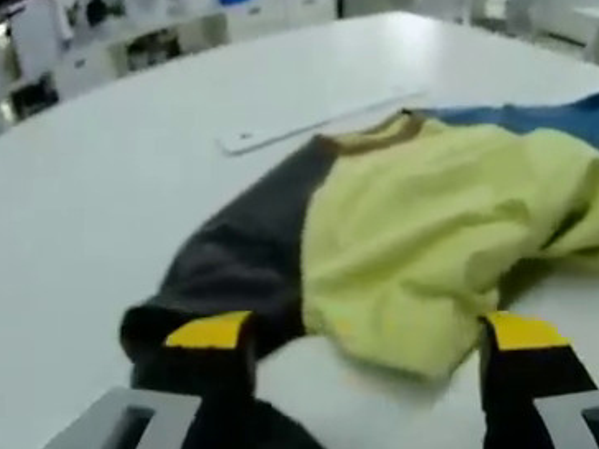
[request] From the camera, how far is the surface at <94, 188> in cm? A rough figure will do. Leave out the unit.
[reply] 36
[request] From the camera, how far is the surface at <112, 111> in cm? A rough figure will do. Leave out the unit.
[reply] 57
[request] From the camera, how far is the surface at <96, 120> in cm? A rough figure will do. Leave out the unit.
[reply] 55
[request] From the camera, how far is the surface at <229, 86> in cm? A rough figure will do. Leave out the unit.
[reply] 55
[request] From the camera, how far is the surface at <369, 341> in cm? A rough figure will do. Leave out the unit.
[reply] 18
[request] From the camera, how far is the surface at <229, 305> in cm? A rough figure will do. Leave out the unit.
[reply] 19
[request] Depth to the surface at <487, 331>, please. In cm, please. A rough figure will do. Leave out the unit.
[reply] 10
